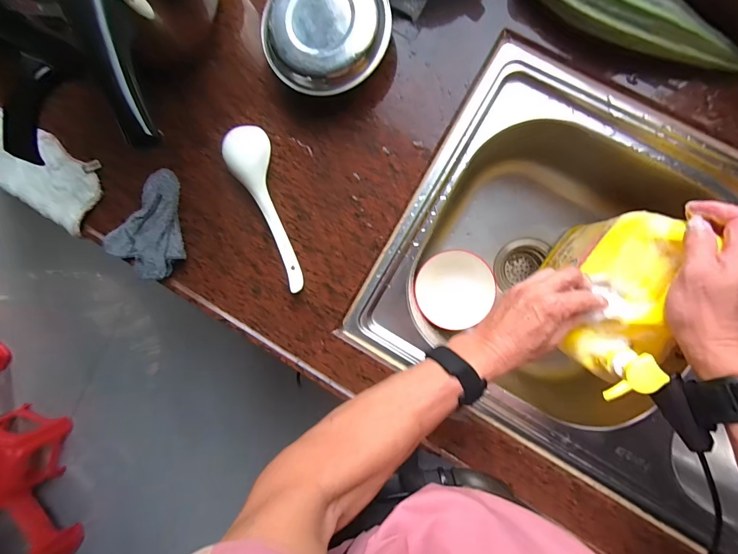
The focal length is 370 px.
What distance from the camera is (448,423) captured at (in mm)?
478

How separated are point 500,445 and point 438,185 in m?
0.343

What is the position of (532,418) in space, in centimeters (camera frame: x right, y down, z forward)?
(21.5, 18.6, 48.3)

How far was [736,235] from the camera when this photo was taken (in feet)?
1.080

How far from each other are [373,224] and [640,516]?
484mm

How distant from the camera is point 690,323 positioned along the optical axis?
0.329 m

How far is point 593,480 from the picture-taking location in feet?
1.499

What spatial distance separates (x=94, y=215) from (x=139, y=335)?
3.807 feet

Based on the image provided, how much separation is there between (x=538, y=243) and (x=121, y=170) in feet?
2.212

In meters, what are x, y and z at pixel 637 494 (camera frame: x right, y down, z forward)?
(0.333, 0.269, 0.455)

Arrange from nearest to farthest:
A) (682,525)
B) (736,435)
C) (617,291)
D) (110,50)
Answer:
(736,435)
(110,50)
(617,291)
(682,525)

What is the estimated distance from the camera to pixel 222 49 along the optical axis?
503 mm

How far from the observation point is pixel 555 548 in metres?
0.283

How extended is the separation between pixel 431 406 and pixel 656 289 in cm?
27.2

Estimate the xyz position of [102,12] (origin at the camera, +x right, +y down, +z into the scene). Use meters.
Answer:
(-0.248, -0.247, 0.342)

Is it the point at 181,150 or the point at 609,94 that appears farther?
the point at 181,150

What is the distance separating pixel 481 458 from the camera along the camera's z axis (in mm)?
471

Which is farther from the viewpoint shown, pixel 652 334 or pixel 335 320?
pixel 335 320

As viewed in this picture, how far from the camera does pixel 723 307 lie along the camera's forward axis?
0.316 metres

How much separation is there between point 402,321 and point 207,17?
0.486 m

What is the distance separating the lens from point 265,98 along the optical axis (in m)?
0.494

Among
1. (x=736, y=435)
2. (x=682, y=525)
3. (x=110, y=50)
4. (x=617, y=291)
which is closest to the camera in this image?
(x=736, y=435)
